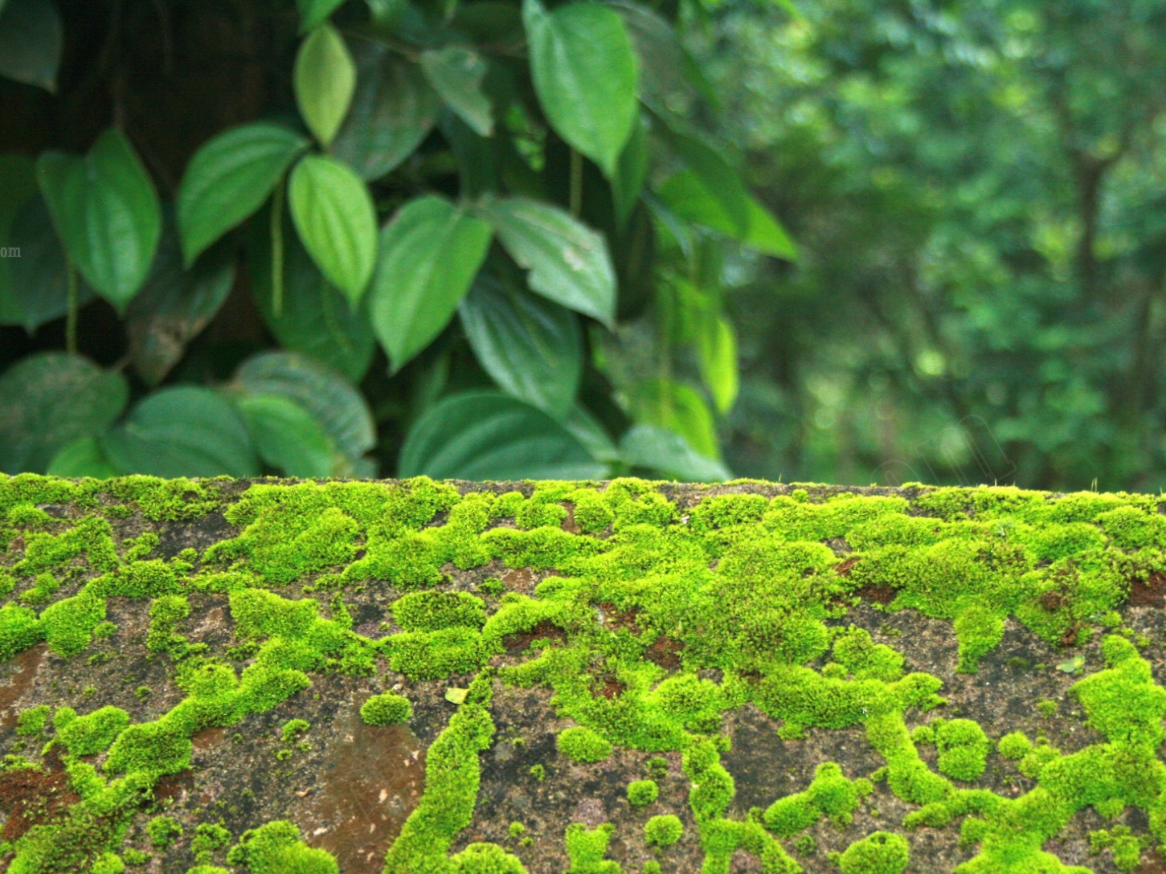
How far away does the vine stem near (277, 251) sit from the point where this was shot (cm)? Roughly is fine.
87 centimeters
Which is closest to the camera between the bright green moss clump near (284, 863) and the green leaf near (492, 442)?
the bright green moss clump
